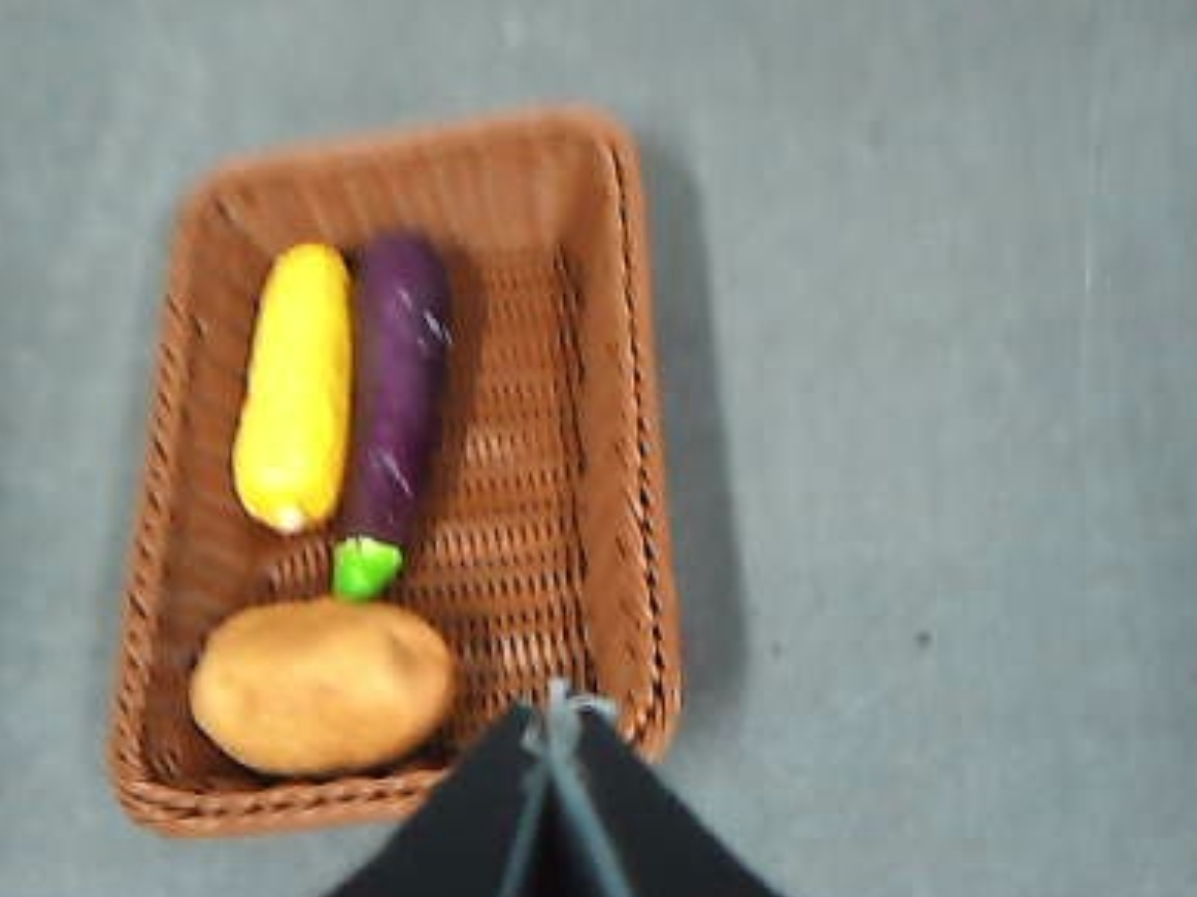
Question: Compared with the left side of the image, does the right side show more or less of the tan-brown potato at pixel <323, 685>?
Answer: less

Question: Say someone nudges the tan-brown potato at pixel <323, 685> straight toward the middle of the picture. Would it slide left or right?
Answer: right

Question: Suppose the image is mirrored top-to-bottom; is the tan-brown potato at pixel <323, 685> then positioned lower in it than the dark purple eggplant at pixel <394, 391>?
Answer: no

